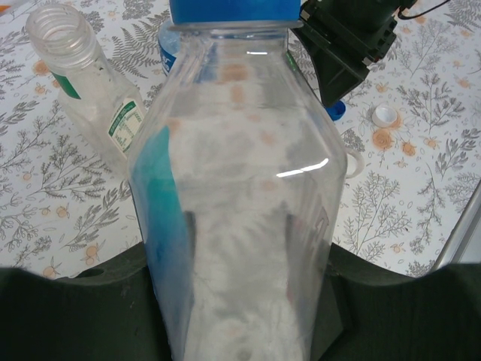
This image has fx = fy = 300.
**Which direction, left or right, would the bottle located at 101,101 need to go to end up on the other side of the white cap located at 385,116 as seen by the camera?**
right

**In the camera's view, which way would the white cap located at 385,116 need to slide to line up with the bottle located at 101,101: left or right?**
left

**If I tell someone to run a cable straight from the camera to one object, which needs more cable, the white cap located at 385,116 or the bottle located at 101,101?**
the white cap

